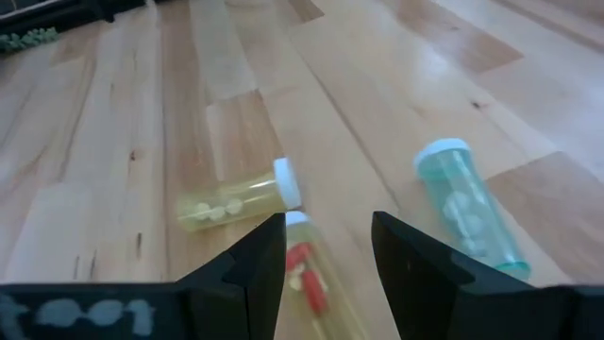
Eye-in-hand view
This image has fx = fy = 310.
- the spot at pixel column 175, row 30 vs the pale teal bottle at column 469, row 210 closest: The pale teal bottle at column 469, row 210
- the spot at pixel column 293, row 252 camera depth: 5.5 inches
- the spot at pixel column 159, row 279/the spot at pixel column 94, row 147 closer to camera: The spot at pixel column 159, row 279
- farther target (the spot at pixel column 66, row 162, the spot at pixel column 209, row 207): The spot at pixel column 66, row 162
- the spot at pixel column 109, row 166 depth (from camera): 8.6 inches
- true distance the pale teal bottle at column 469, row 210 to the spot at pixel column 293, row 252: 3.1 inches
